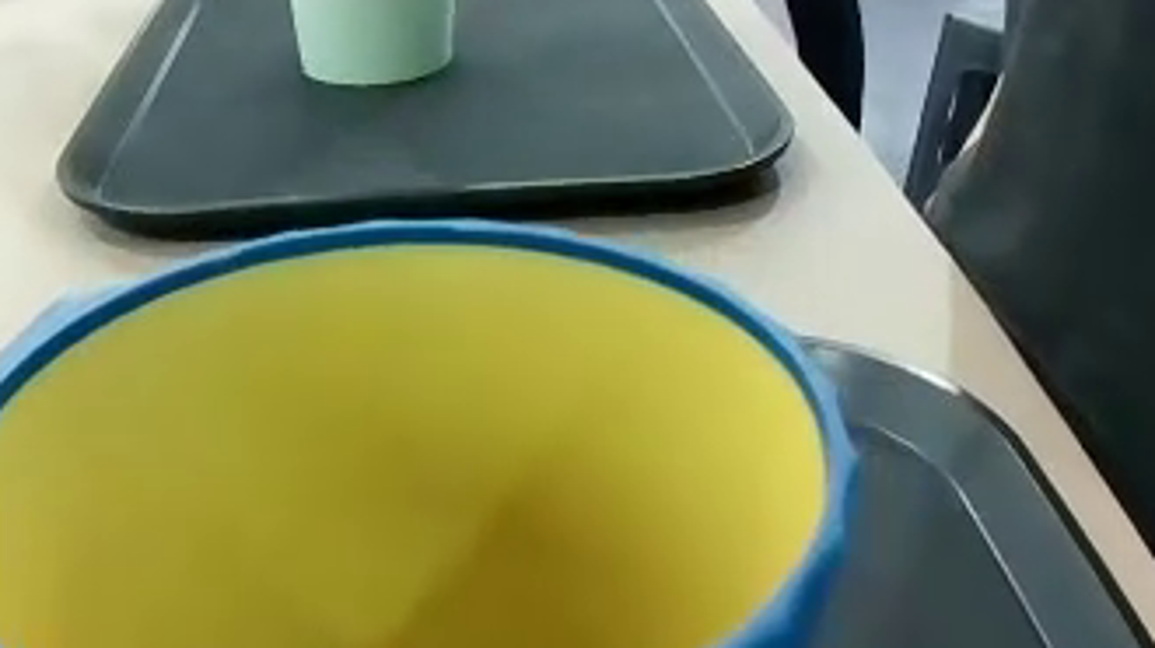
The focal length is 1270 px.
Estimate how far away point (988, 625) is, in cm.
24.6
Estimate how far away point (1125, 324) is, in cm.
29.9
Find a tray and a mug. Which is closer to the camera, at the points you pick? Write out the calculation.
Tray: at (600, 96), depth ≈ 49.7 cm
Mug: at (369, 569), depth ≈ 14.4 cm
Comparison: 14.4 < 49.7
Closer: mug
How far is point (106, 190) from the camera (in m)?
0.447
